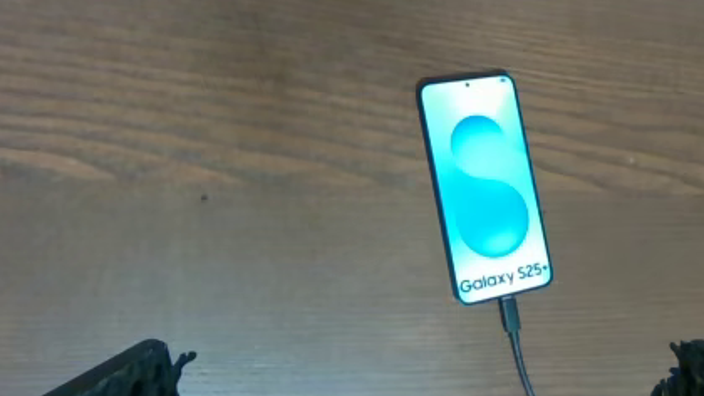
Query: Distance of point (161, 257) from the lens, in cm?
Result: About 35 cm.
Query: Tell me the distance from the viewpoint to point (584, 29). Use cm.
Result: About 41 cm.
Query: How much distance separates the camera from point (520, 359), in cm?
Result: About 38 cm.
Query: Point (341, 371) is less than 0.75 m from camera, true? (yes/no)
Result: Yes.
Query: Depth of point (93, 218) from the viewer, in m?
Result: About 0.34 m.
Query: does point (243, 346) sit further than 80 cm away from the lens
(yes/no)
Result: No.
